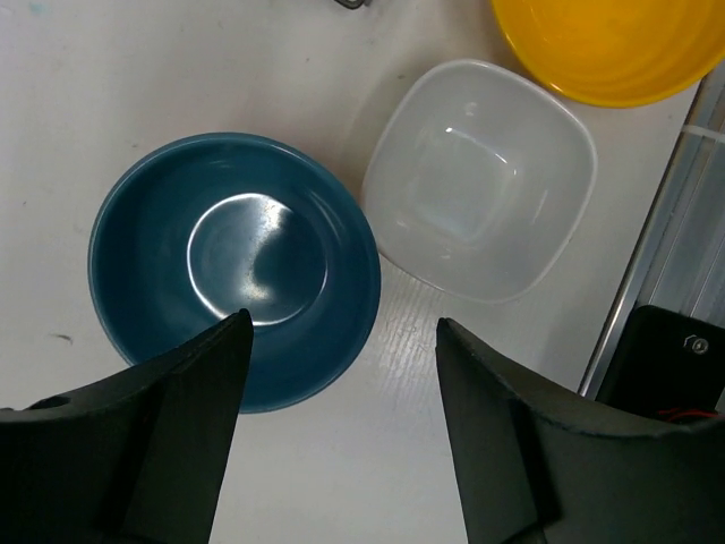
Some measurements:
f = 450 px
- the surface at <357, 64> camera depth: 237 millimeters.
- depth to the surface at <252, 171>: 197 millimeters.
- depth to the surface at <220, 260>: 222 millimeters.
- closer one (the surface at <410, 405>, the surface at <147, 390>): The surface at <147, 390>.
